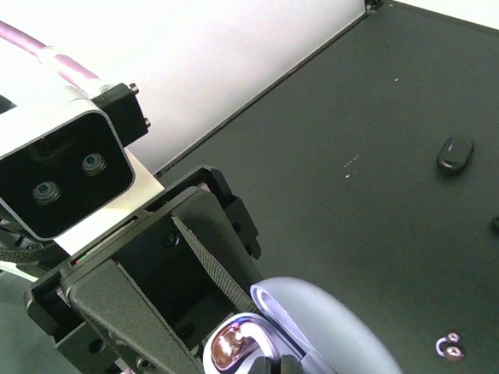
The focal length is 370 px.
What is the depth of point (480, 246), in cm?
45.4
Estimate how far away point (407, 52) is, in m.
0.71
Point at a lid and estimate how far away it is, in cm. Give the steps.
Location: (332, 335)
Edges: (306, 352), (346, 307)
Size in pixels = √((346 - 306)² + (352 - 307)²) = 60 px
Real size ≈ 1.8 cm
Distance = focal length · real size / size in pixels = 370 · 1.8 / 60 = 11.1 cm
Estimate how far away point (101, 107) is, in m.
0.13
